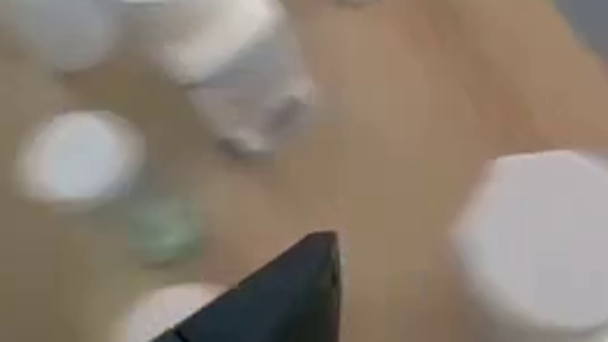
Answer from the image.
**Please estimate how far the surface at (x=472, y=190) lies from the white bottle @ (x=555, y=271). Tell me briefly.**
Approximately 4.0 inches.

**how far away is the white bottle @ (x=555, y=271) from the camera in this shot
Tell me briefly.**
Approximately 5.7 inches.

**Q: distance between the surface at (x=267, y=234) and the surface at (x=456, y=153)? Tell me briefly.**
Just about 2.7 inches.

